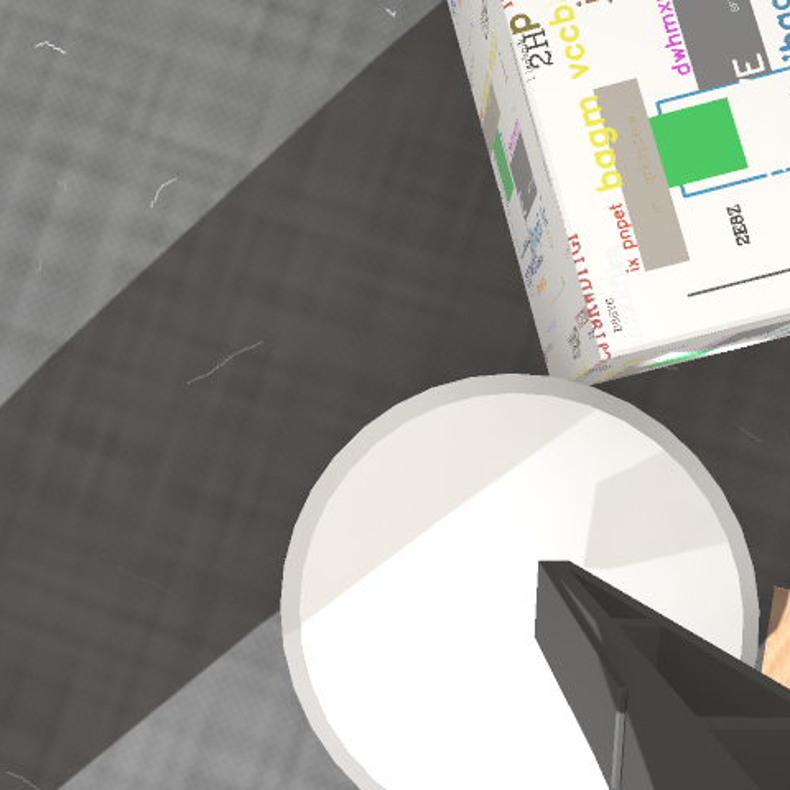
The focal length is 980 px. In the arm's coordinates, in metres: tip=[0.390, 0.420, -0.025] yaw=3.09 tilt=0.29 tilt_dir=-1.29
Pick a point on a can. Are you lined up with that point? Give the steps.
Can: pixel (460, 576)
Where the gripper would land: (299, 568)
Offset right in the picture ~ 0.032 m
Offset up in the picture ~ 0.002 m
Picture right, in the arm's axes = (cos(yaw), sin(yaw)) = (cos(3.09), sin(3.09)) = (-0.999, 0.052)
Picture up, in the arm's axes = (-sin(yaw), cos(yaw)) = (-0.052, -0.999)
Move = offset right * picture right + offset up * picture up = 0.032 * (-0.999, 0.052) + 0.002 * (-0.052, -0.999) = (-0.032, 0.000) m
Goal = tip + move = (0.390, 0.420) + (-0.032, 0.000) = (0.358, 0.420) m
Length of the move = sqrt((-0.032)**2 + 0.000**2) = 0.032 m
Lined up (within 0.02 m)? 0.032 >= 0.02, so no
